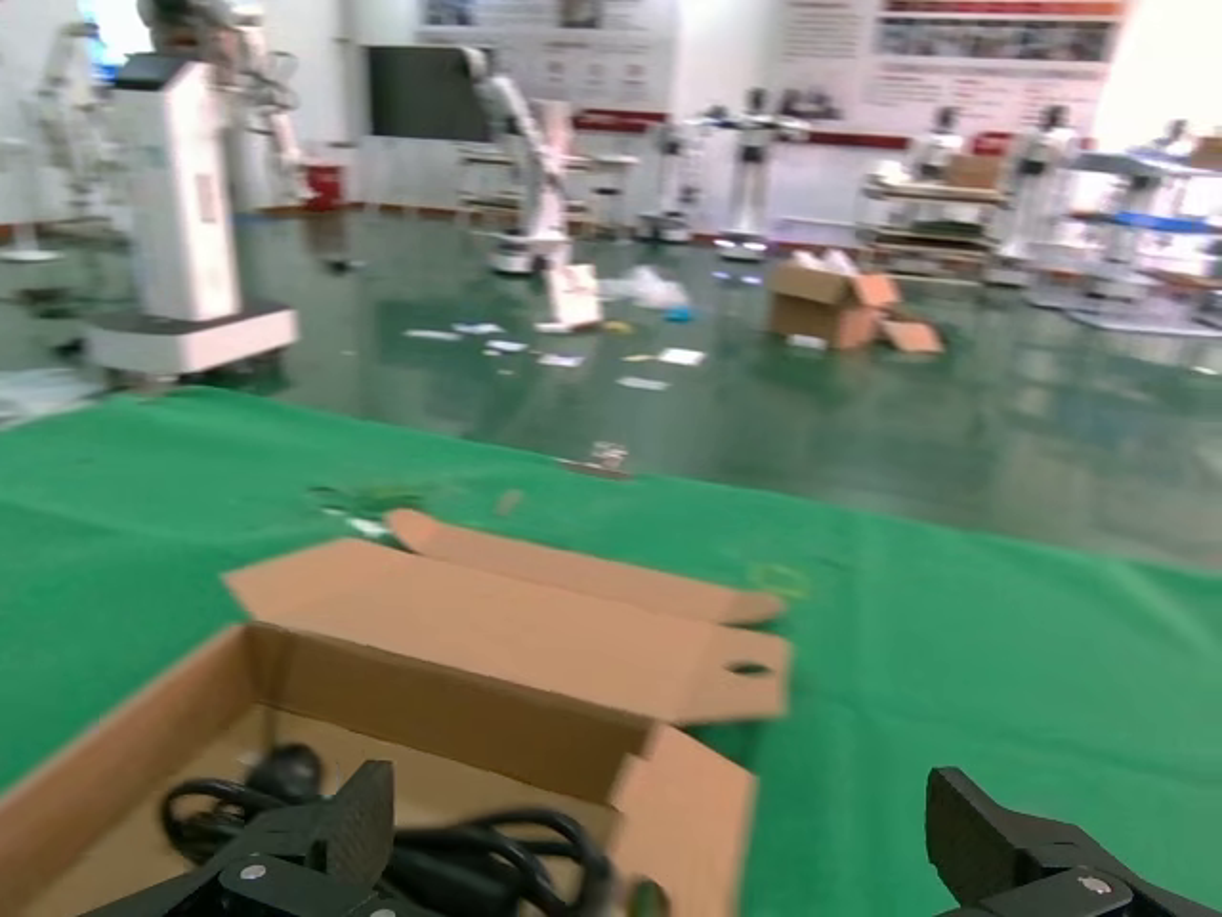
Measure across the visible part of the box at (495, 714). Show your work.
Real size ~ 30.4 cm
Endpoints: (111, 714), (778, 714)
Apparent size = 778 - 111 = 667 px
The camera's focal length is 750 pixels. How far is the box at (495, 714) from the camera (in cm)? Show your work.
Depth = focal length * real size / apparent size = 750 * 30.4 / 667 = 34.2 cm
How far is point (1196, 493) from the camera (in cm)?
258.7
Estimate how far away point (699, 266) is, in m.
5.57
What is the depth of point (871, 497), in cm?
237.7
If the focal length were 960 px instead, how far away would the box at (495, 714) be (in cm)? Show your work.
Depth = focal length * real size / apparent size = 960 * 30.4 / 667 = 43.8 cm
